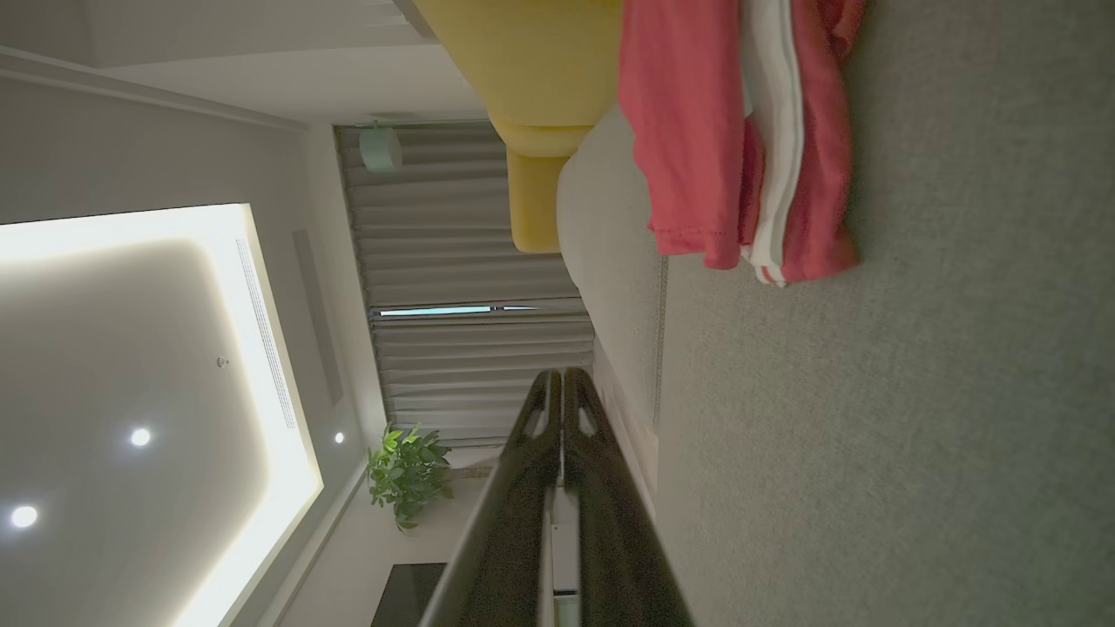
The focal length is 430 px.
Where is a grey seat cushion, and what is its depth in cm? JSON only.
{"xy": [613, 259], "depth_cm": 71.1}
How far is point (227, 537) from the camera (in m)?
2.59
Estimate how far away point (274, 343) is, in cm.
296.3
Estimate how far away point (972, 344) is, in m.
0.11
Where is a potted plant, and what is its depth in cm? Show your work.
Pixel: (408, 464)
Edge pixels: (372, 499), (440, 445)
Size in the image = sqrt((440 - 372)^2 + (499 - 445)^2) = 87 px
Actual size ≈ 70.7 cm
Distance = focal length * actual size / size in the image = 430 * 70.7 / 87 = 349.4 cm
